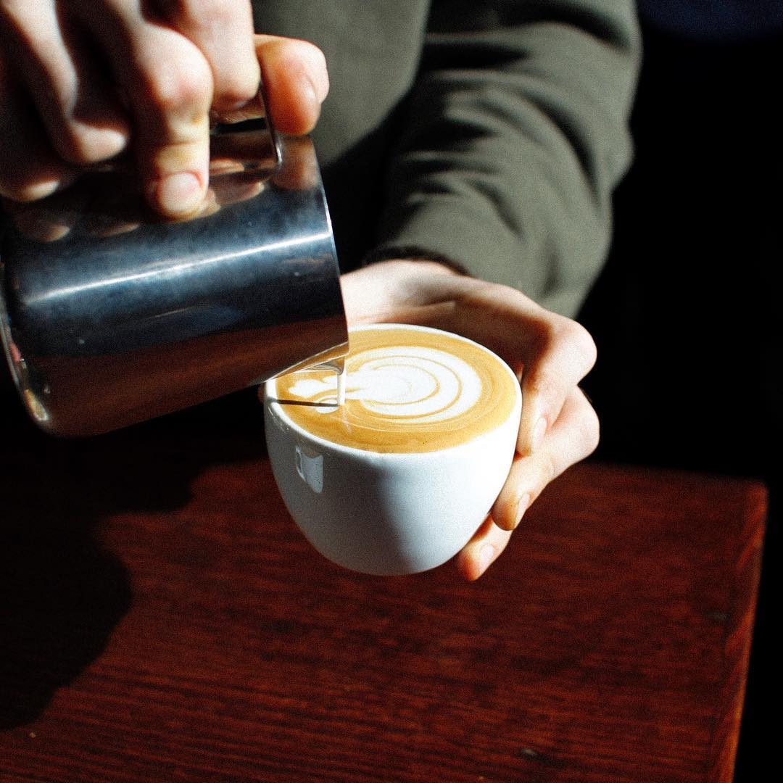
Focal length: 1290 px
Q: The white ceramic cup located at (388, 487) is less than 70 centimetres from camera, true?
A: yes
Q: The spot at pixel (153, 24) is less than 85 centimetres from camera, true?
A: yes
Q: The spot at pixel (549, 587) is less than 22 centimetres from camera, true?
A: no
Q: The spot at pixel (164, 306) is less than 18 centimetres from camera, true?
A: no
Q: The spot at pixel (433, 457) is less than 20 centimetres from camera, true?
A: no
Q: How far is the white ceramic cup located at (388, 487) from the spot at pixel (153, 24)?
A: about 176 millimetres
